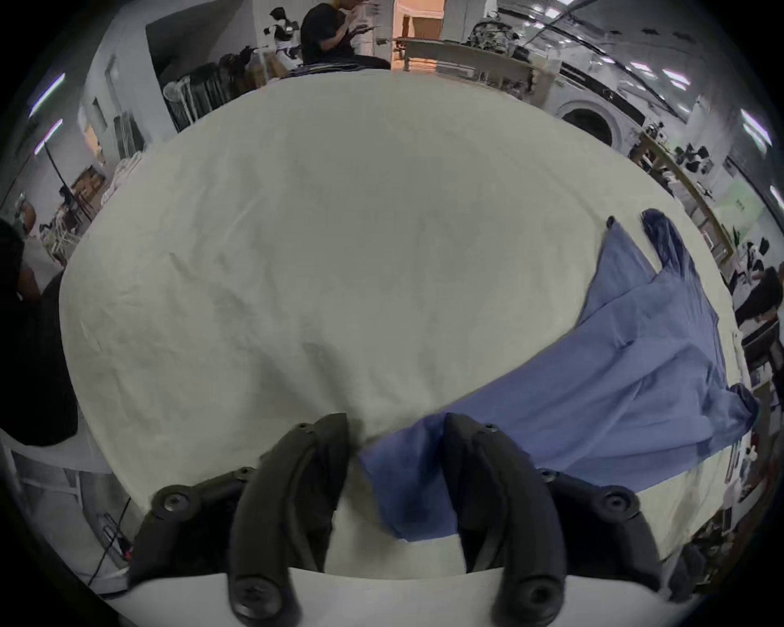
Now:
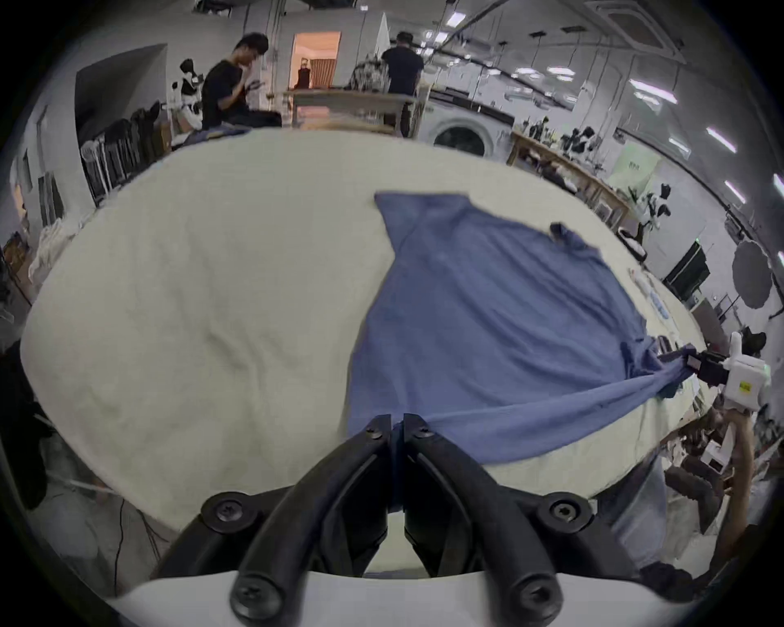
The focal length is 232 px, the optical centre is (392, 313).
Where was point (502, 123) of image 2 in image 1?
[632, 120]
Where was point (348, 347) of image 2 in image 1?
moved
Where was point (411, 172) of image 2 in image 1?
[570, 149]
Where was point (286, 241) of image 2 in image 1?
[456, 199]
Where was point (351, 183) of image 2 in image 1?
[515, 143]
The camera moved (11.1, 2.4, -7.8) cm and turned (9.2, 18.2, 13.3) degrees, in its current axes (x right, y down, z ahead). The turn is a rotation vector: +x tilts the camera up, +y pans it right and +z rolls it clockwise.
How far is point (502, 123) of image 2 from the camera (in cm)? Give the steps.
In image 1: (632, 120)
Lens distortion: too large to triangulate
Depth ≈ 104.0 cm
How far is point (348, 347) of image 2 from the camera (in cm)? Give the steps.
In image 1: it moved, so can't triangulate
Depth ≈ 21.1 cm
